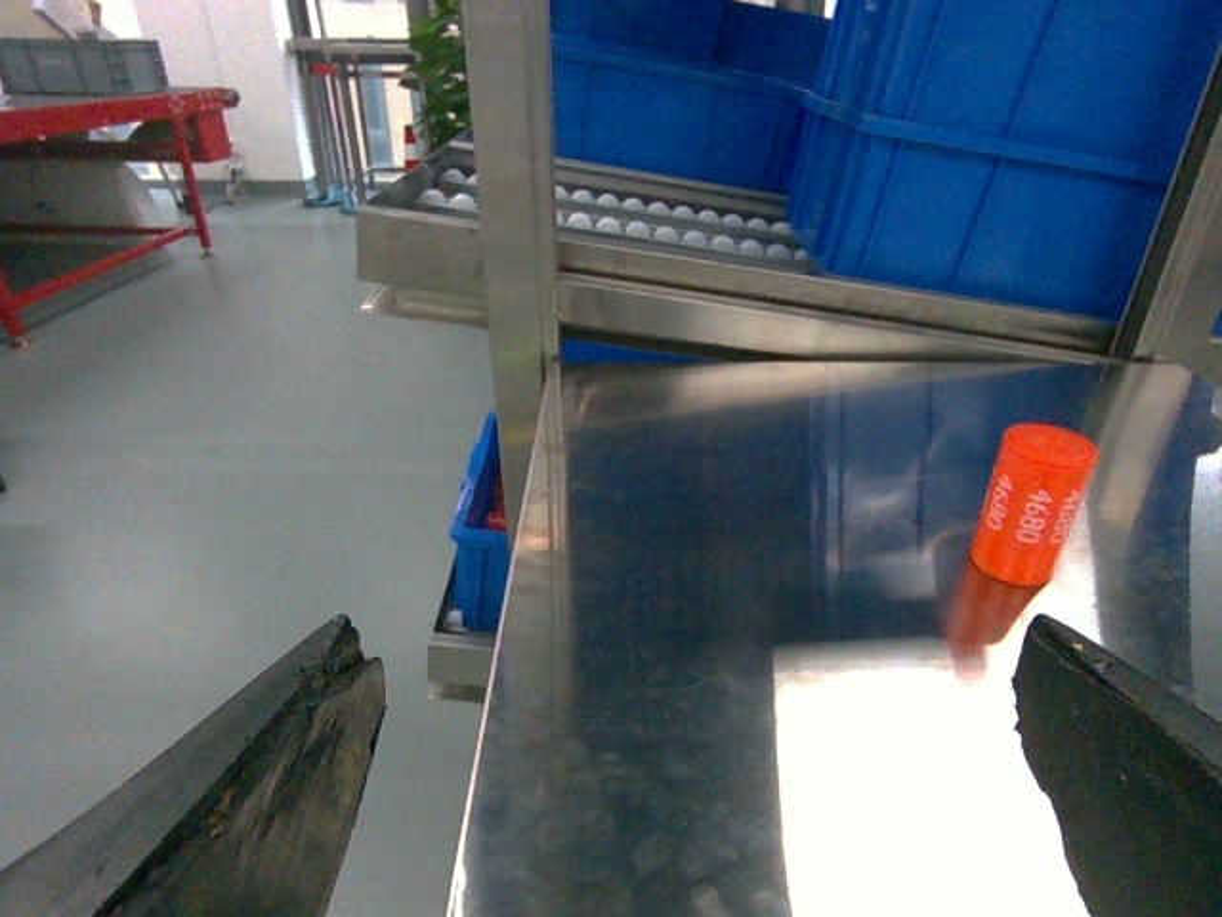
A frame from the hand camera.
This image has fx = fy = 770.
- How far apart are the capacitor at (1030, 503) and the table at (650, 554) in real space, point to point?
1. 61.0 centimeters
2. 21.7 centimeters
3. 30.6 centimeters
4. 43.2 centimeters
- 2
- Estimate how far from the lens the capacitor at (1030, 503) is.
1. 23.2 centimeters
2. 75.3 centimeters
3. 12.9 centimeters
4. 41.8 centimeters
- 4
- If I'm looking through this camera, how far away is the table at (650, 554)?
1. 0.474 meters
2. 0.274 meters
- 1
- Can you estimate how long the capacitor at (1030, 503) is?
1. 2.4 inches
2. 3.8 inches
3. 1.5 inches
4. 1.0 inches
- 2
